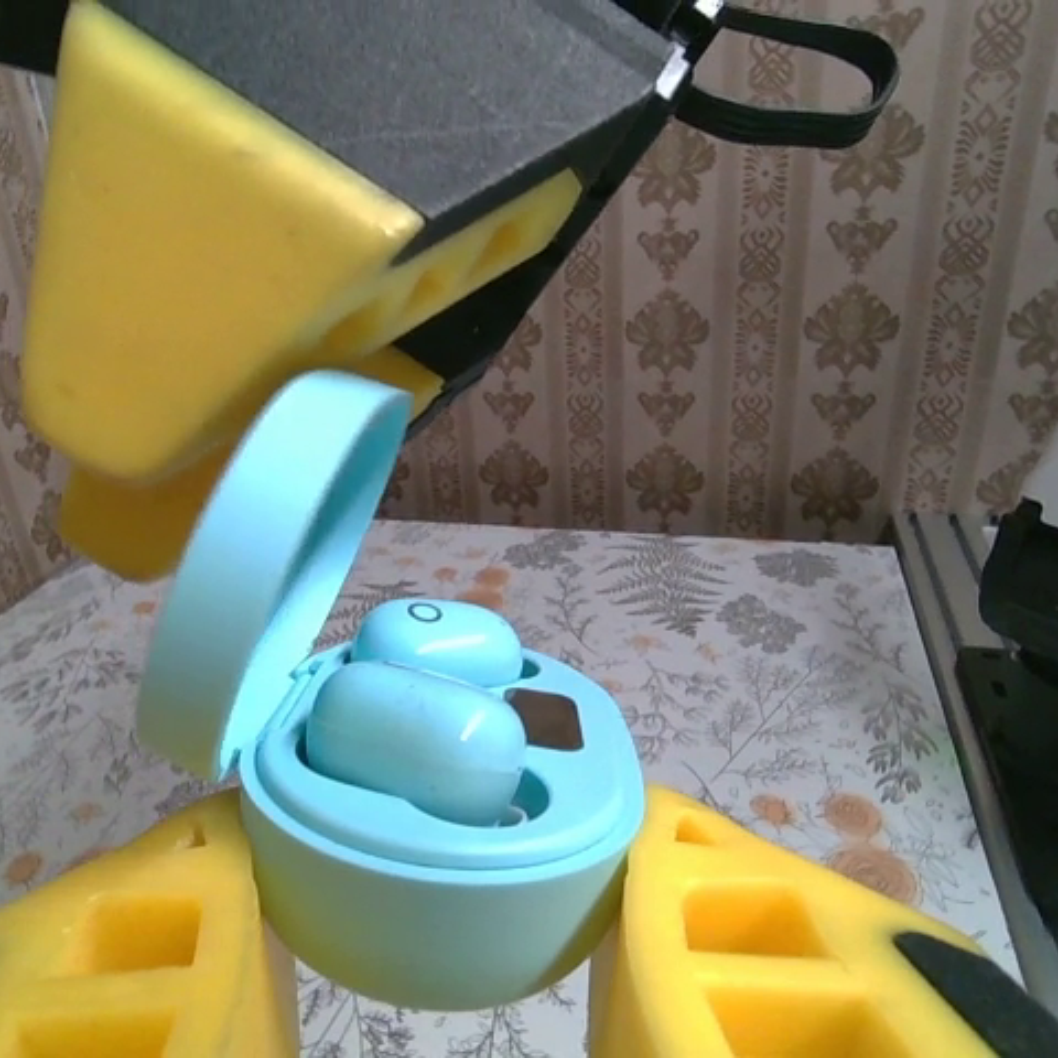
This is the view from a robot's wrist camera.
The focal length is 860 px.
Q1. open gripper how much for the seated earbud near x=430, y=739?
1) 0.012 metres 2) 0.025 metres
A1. 1)

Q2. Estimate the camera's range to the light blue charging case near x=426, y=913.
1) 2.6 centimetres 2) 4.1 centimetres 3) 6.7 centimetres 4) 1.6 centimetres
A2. 3)

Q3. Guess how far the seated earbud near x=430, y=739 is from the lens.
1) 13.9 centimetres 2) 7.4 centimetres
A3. 2)

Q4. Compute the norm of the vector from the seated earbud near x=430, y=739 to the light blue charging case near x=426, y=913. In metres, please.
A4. 0.014 metres.

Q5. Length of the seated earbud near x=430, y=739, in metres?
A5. 0.020 metres.

